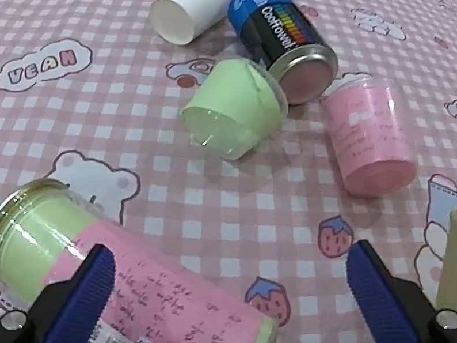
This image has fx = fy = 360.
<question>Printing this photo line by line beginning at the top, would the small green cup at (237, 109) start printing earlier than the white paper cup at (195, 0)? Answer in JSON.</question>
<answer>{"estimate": "no"}</answer>
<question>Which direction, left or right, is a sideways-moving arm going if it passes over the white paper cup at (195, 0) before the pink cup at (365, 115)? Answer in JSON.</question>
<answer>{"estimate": "right"}</answer>
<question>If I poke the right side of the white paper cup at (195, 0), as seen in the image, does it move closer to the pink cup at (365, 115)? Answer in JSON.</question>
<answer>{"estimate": "no"}</answer>
